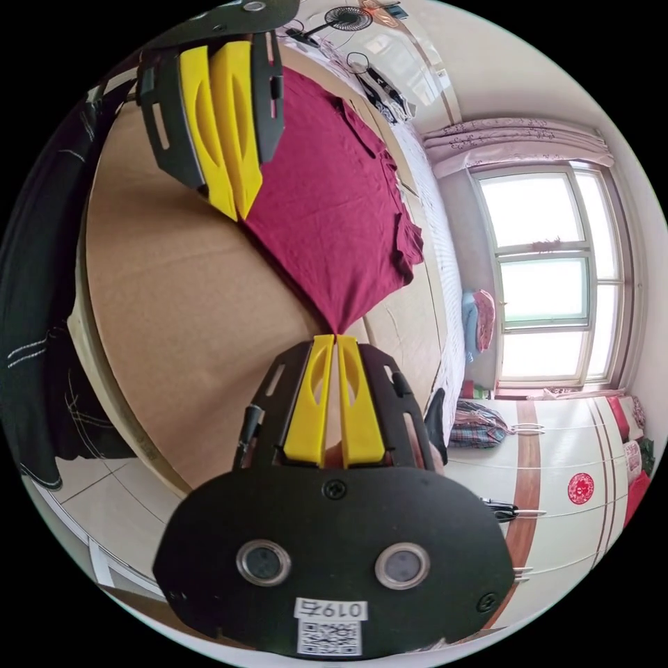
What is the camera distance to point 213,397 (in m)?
0.177

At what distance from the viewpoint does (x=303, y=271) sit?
263 millimetres

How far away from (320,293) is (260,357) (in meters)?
0.127

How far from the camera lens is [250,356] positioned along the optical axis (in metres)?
0.212

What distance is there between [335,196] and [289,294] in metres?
0.236

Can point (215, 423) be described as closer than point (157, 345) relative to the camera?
No

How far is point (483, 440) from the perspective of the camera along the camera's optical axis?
196.5 centimetres

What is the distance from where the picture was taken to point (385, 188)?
537 mm

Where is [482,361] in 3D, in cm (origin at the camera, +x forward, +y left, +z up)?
(293.7, -271.3, -42.4)

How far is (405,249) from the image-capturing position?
58.7 cm

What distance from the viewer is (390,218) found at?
21.02 inches

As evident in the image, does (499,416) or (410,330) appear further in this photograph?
(499,416)

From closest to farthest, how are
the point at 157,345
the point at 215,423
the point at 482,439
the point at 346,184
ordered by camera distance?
the point at 157,345 < the point at 215,423 < the point at 346,184 < the point at 482,439

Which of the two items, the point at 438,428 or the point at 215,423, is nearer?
the point at 215,423

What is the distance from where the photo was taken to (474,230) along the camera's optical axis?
2231 millimetres

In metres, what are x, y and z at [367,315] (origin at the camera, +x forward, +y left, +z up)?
(0.392, -0.072, 0.045)

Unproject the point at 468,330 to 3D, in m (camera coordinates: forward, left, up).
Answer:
(2.320, -1.865, 0.097)

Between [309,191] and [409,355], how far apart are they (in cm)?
50.2

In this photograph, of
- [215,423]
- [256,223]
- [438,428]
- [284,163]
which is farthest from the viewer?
[438,428]

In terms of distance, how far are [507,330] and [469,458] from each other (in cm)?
232.9

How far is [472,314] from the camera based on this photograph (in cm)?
222.1

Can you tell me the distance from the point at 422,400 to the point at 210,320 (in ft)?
2.319

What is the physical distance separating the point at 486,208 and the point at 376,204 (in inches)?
126.94
